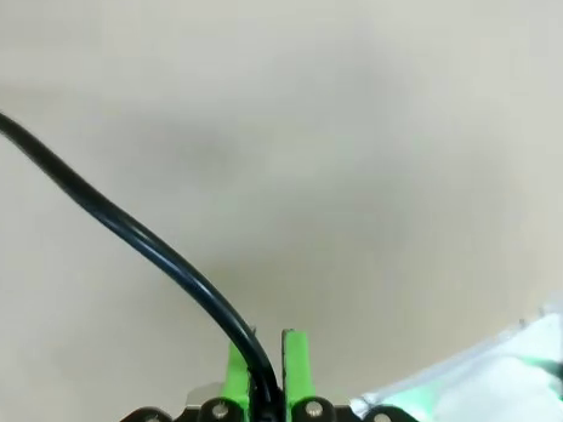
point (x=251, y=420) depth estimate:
11 centimeters.
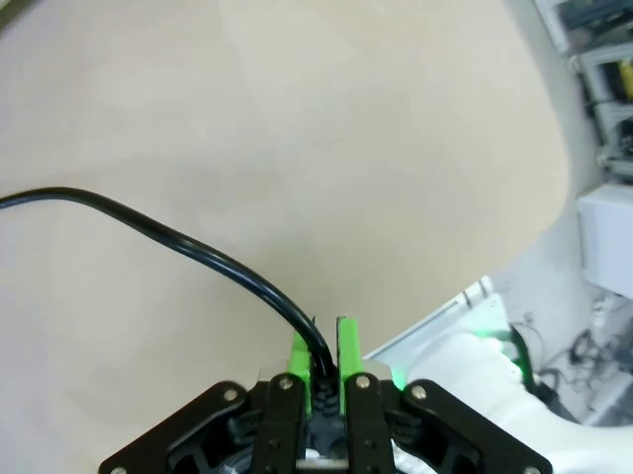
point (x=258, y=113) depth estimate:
23 centimeters.
